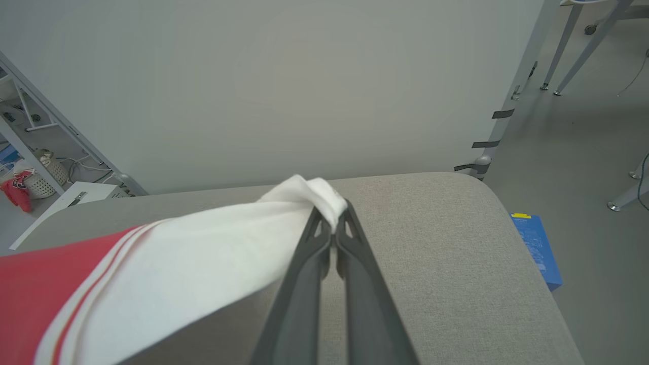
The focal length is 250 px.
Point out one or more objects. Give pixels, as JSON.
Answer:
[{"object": "blue box", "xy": [537, 249]}]

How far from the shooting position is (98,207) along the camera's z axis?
0.596m

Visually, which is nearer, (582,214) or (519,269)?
(519,269)

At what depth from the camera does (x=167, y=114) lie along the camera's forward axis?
25.66 inches

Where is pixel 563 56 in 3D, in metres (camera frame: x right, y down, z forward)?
(1.484, -0.771, 1.464)

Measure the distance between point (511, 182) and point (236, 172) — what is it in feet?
3.321

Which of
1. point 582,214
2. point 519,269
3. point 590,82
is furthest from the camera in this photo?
point 590,82

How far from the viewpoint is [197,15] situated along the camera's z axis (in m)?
0.468

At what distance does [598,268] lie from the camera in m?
0.680

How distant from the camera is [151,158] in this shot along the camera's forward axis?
79.0 centimetres

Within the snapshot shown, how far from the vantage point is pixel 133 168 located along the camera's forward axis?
2.754ft

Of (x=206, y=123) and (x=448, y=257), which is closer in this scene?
(x=448, y=257)

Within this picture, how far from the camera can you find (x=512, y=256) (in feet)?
1.263

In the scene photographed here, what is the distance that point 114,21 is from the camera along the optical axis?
0.480 m

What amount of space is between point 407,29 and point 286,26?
0.231 meters

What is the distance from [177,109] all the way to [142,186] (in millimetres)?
457

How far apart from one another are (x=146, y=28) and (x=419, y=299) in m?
0.704

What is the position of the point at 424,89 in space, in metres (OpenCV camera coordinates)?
(0.224, -0.204, 0.552)
